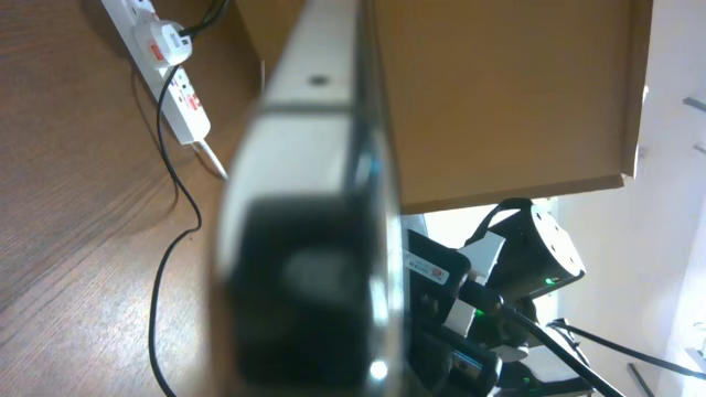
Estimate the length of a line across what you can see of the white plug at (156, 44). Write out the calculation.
Real size ≈ 4.7 cm
Edge pixels: (142, 50), (180, 36)
Size in the image = √((180 − 142)² + (50 − 36)²) = 40 px
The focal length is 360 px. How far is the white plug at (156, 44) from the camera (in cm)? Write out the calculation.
Distance = focal length × real size ÷ size in the image = 360 × 4.7 ÷ 40 = 42.3 cm
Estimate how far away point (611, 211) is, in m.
2.796
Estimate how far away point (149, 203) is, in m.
0.417
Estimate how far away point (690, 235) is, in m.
2.784
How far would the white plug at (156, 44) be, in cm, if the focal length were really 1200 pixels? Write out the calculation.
Distance = focal length × real size ÷ size in the image = 1200 × 4.7 ÷ 40 = 141.0 cm
